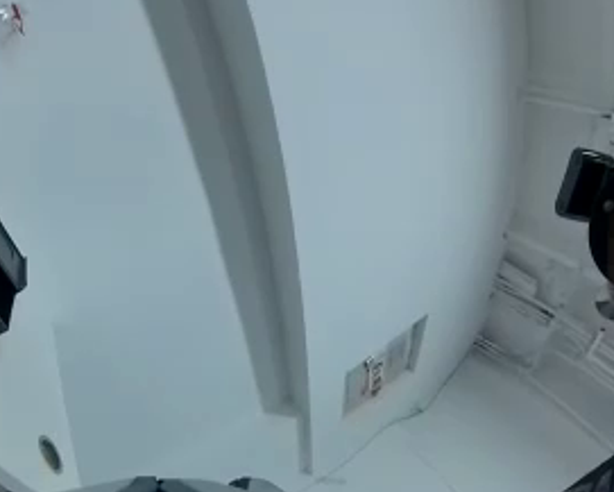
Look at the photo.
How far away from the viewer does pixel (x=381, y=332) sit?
Pixel (x=381, y=332) sits about 5.1 ft away.

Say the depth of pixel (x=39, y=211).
Estimated at 2.1 ft.

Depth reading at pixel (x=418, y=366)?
That's 6.8 ft.

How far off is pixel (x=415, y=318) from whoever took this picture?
Roughly 5.8 ft from the viewpoint.

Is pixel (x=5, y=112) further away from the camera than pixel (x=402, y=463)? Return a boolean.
false

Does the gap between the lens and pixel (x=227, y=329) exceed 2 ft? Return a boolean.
true

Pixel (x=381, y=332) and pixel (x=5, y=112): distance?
Looks like 5.1 ft.

